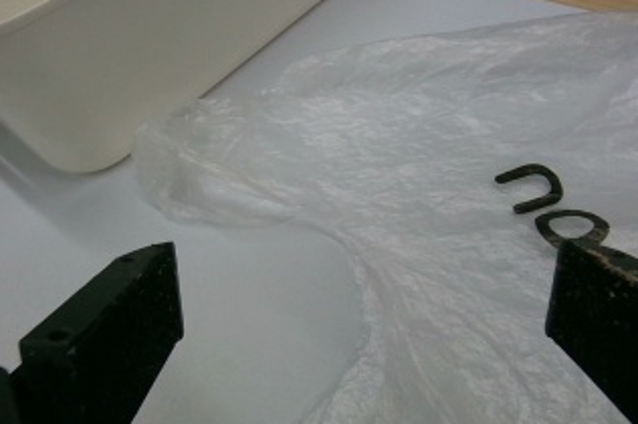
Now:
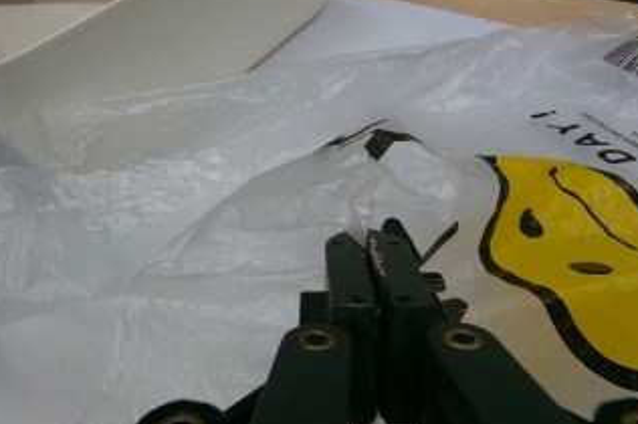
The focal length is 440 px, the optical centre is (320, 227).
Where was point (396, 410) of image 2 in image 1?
on the gripper
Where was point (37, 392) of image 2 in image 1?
hidden
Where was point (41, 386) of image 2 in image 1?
hidden
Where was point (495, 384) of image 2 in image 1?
on the gripper
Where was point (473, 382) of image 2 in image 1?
on the gripper
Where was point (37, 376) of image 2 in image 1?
hidden
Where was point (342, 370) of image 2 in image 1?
on the gripper
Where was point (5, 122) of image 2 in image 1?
out of view
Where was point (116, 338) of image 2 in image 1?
hidden
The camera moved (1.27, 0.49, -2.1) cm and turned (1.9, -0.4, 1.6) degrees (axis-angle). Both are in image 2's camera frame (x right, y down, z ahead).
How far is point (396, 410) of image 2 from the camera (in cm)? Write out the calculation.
In image 1: it moves with the camera, so can't triangulate
Estimated depth ~ 7.5 cm
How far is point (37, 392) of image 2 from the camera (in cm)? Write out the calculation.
In image 1: hidden, so can't triangulate
Estimated depth ~ 20.0 cm
